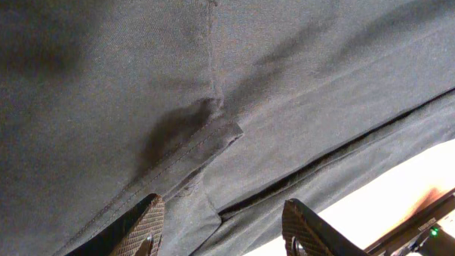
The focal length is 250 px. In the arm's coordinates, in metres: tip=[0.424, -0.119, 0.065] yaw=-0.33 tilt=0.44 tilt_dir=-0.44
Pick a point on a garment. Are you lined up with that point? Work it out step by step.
Garment: pixel (232, 97)
Spot straight below the gripper: (175, 123)
Gap right in the picture ≈ 0.039 m
Gap up in the picture ≈ 0.011 m
Picture right, in the arm's axes = (cos(yaw), sin(yaw)) = (cos(-0.33), sin(-0.33)) = (0.946, -0.324)
Picture up, in the arm's axes = (-sin(yaw), cos(yaw)) = (0.324, 0.946)
Move = gap right · picture right + gap up · picture up = 0.039 · (0.946, -0.324) + 0.011 · (0.324, 0.946) = (0.040, -0.002) m
Target = tip + move = (0.424, -0.119) + (0.040, -0.002) = (0.464, -0.121) m
Distance to move = √(0.040² + (-0.002)²) = 0.040 m
Lined up (within 0.02 m)? 0.040 ≥ 0.02, so no
